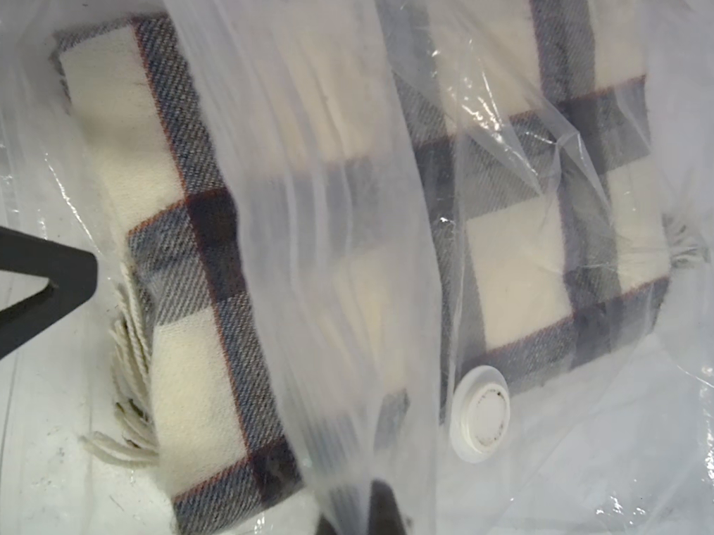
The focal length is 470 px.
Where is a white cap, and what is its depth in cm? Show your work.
Pixel: (478, 415)
Opposite edges: (479, 366), (479, 461)
Size in pixels = 461 - 366 = 95 px
Physical size ~ 6.9 cm
Distance from the camera = focal length * physical size / size in pixels = 470 * 6.9 / 95 = 34.1 cm
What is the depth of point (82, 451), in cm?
26.8
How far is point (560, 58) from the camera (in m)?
0.305
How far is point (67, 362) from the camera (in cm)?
26.2
